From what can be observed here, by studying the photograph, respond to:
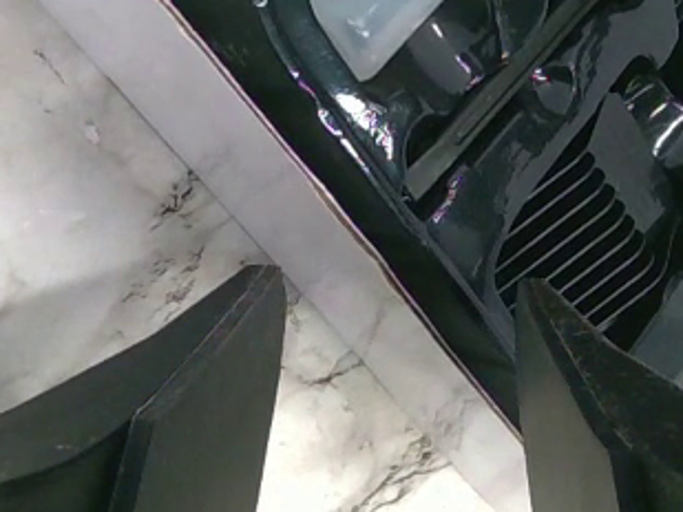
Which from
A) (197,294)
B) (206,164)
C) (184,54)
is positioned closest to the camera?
(184,54)

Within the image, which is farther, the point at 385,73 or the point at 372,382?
the point at 372,382

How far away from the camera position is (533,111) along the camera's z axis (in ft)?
0.521

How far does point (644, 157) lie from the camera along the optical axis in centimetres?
18.6

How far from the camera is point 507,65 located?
0.504 feet

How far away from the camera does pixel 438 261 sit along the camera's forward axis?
0.151 meters

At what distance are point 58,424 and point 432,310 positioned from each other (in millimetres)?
78

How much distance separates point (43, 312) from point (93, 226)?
0.019 m

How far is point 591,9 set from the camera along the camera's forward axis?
0.162m

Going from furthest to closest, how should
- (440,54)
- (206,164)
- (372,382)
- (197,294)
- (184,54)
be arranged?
(372,382)
(197,294)
(206,164)
(440,54)
(184,54)

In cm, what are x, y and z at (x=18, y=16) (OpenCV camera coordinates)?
(-5.8, -4.3, 15.9)

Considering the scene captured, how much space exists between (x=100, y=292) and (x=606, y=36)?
113 millimetres

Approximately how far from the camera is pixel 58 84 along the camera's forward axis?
0.542 ft

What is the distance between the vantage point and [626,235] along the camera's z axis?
18.6 centimetres

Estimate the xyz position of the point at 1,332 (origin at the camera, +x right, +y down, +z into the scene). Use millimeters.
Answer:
(-63, 14, 170)

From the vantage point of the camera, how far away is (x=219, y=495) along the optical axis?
0.373 ft

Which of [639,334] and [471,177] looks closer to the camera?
[471,177]

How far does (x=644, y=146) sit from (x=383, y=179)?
0.246 feet

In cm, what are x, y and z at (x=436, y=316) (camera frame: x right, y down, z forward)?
(1.7, 1.1, 15.3)

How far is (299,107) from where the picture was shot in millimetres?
130
